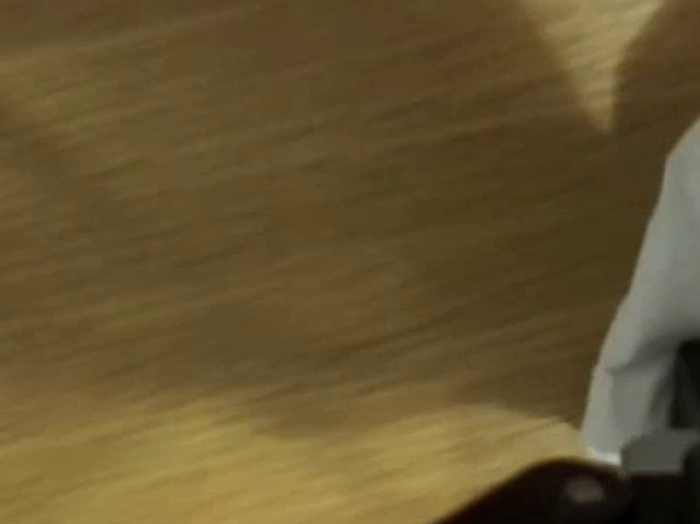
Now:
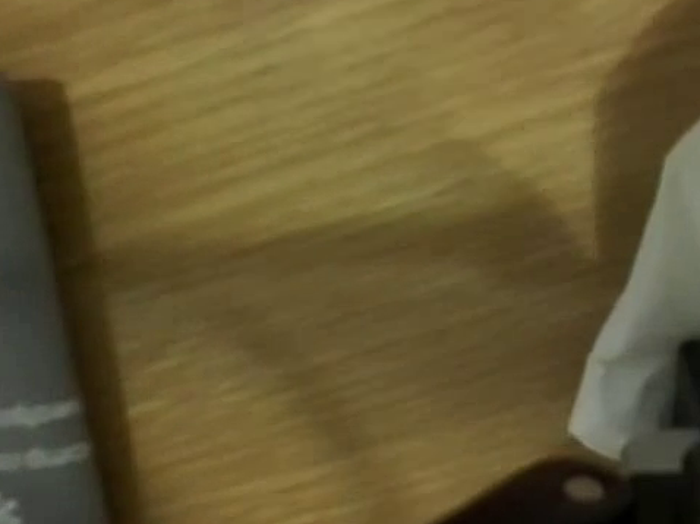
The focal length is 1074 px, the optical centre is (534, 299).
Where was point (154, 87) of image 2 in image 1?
out of view
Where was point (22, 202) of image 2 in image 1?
out of view
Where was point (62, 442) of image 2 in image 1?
out of view
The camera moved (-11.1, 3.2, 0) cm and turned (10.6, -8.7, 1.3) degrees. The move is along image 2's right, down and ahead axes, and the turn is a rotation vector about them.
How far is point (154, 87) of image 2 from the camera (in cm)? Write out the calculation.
Match in image 1: out of view, so can't triangulate
Estimated depth ≈ 17.2 cm
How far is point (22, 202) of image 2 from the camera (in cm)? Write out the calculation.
Match in image 1: out of view, so can't triangulate
Estimated depth ≈ 16.1 cm
